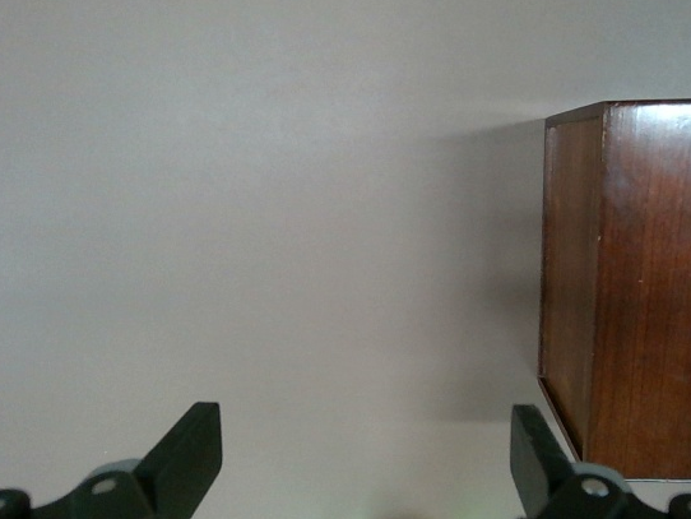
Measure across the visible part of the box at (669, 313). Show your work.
Actual size: about 33.7 cm
Edges: (669, 101), (669, 477)
Size in the image = 477 - 101 = 376 px
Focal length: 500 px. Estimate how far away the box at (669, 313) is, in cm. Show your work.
Depth = focal length * actual size / size in the image = 500 * 33.7 / 376 = 44.8 cm
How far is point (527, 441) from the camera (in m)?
0.131
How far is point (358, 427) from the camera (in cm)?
69.4
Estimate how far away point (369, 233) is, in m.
0.644
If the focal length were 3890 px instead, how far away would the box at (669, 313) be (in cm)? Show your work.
Depth = focal length * actual size / size in the image = 3890 * 33.7 / 376 = 348.7 cm
